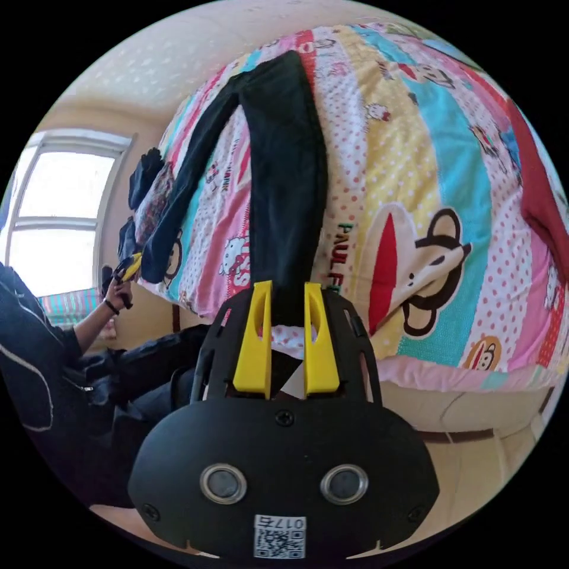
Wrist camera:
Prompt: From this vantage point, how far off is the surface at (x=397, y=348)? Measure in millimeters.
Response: 148 mm

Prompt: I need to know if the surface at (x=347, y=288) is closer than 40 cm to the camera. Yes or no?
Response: Yes

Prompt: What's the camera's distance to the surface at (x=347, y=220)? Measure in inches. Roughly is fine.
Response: 7 in

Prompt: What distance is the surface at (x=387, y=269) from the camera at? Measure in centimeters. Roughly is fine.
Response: 15 cm

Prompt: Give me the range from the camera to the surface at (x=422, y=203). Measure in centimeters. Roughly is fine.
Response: 13 cm

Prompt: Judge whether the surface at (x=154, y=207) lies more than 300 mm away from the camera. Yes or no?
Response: Yes

